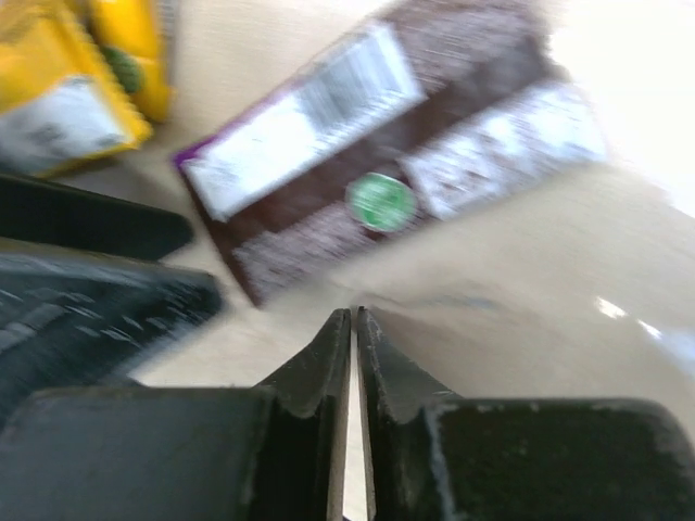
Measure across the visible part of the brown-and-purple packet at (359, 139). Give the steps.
Physical size ≈ 11.2 cm
Edge pixels: (198, 209), (547, 60)
Size in the image = √((547 − 198)² + (209 − 60)²) = 379 px
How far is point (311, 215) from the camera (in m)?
0.13
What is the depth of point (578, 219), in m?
0.12
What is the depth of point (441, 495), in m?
0.03
